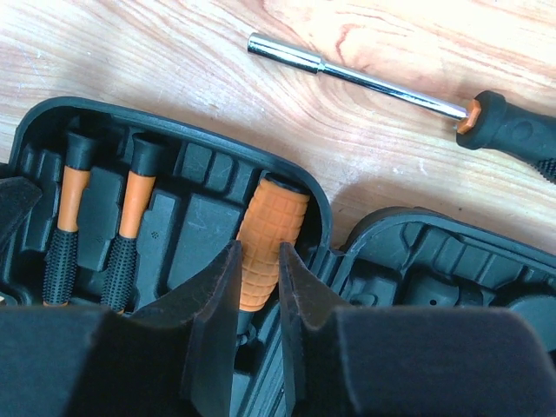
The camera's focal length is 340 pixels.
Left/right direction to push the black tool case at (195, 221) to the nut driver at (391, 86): right.
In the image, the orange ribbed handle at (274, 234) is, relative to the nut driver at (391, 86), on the left.
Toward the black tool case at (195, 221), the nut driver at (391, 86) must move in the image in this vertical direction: down.
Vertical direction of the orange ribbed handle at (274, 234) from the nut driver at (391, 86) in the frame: down
